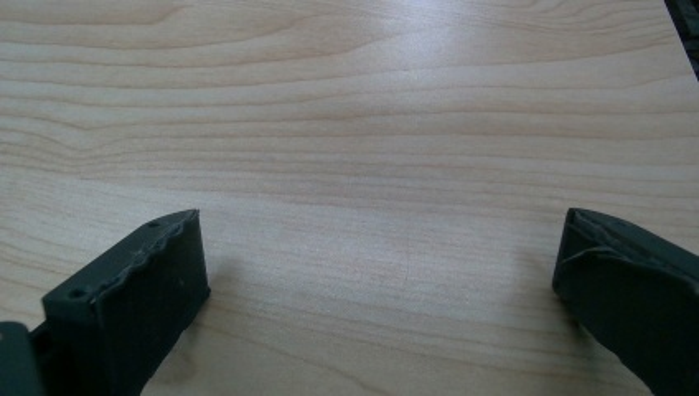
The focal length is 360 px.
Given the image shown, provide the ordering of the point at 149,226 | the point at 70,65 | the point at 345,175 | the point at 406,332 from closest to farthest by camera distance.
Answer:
the point at 149,226 < the point at 406,332 < the point at 345,175 < the point at 70,65

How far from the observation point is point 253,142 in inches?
4.70

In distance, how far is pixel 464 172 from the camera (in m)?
0.114

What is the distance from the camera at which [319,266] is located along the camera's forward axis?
3.96 inches

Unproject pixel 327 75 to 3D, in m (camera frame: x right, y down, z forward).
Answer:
(-0.008, -0.046, 0.133)

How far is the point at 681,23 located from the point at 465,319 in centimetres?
15.5

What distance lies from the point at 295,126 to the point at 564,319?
0.321ft

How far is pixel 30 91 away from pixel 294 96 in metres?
0.097

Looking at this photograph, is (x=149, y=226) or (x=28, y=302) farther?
(x=28, y=302)

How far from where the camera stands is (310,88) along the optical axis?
13.0cm

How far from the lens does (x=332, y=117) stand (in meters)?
0.124

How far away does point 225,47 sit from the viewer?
140 millimetres

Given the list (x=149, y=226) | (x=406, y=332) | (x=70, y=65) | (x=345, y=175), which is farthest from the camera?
(x=70, y=65)

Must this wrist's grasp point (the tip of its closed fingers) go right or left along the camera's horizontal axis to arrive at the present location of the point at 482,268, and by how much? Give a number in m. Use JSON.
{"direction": "right", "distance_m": 0.028}

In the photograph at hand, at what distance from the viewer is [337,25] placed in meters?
0.145

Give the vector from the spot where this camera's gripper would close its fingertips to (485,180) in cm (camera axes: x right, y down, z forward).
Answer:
(3.4, -1.2, 0.0)

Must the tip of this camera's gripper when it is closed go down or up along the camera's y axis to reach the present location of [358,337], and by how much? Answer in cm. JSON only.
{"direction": "down", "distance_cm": 2.9}

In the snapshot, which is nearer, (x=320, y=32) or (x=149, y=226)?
(x=149, y=226)

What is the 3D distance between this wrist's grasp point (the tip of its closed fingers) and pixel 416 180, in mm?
17

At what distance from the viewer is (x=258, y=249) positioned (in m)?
0.103

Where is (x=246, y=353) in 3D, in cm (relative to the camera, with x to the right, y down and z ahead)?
(-2.6, 3.9, 9.0)

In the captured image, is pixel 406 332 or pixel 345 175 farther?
pixel 345 175

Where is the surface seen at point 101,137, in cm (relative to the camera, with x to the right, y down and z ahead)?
(-8.4, -2.0, 12.1)

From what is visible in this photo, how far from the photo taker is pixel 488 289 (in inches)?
3.82

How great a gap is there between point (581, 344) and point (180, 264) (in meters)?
0.097

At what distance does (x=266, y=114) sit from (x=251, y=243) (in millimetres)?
47

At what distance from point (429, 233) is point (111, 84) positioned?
0.412ft
